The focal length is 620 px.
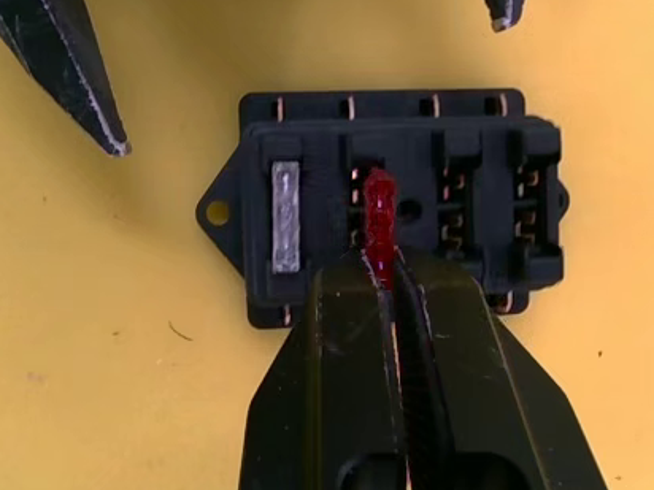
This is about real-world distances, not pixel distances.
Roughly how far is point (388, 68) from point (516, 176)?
0.039m

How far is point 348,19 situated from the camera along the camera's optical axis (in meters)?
0.141

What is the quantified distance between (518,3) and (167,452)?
0.388 ft

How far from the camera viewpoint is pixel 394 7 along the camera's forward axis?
0.466 ft

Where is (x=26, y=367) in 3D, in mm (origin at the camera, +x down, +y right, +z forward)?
(27, -66, 138)

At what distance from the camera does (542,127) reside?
127 mm

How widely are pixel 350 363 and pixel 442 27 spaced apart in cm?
10.3

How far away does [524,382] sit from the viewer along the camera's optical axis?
6.7 cm

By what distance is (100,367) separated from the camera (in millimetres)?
140

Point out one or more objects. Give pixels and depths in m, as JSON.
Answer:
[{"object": "grey fuse", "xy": [284, 216], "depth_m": 0.121}]

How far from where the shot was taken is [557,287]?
154 millimetres

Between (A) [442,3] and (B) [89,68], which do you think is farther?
(A) [442,3]

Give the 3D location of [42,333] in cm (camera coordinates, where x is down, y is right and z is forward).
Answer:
(1.9, -6.3, 13.7)

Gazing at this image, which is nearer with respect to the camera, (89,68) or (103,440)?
(89,68)

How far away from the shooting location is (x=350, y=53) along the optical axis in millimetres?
142

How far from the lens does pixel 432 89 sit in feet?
0.480

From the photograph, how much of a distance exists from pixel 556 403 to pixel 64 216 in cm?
11.0

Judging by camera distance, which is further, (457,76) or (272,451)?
(457,76)
